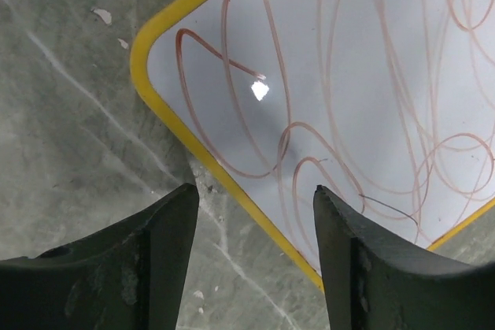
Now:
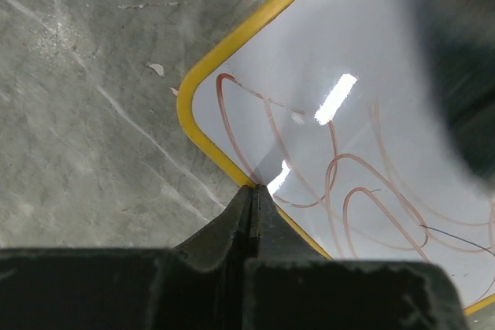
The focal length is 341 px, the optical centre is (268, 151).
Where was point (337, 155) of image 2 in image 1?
[290, 123]
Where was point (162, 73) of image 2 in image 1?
[109, 21]
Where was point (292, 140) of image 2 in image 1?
[249, 105]
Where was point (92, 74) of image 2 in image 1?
[22, 15]
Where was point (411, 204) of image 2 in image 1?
[353, 173]
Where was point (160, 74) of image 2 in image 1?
[107, 22]
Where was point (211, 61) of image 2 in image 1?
[168, 14]
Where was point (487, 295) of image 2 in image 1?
hidden
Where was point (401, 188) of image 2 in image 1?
[345, 157]
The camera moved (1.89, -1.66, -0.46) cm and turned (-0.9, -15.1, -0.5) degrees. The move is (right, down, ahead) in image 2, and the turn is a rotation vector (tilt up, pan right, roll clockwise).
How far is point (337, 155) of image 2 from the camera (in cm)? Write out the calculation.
Match in image 1: (290, 123)
Lens distortion: small
With the camera's turn undone = (290, 123) rotated by (0.9, 15.1, 0.5) degrees = (384, 117)
Parallax in x = 384 - 337 = 47 px
Pixels from centre = 384 - 268 = 116 px
Depth = (focal length * move right - pixels from centre * move ahead) / parallax = (341 * 1.89 - 116 * (-0.46)) / 47 = (644.49 - (-53.36)) / 47 = 697.85 / 47 = 14.8 cm
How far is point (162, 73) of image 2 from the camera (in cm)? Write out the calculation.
Match in image 1: (109, 21)
Lens distortion: small
With the camera's turn undone = (109, 21) rotated by (0.9, 15.1, 0.5) degrees = (209, 25)
Parallax in y = 25 - 73 = -48 px
Pixels from centre = 25 - 151 = -126 px
Depth = (focal length * move down - pixels from centre * move ahead) / parallax = (341 * (-1.66) - (-126) * (-0.46)) / (-48) = (-566.06 - 57.96) / (-48) = -624.02 / (-48) = 13.0 cm
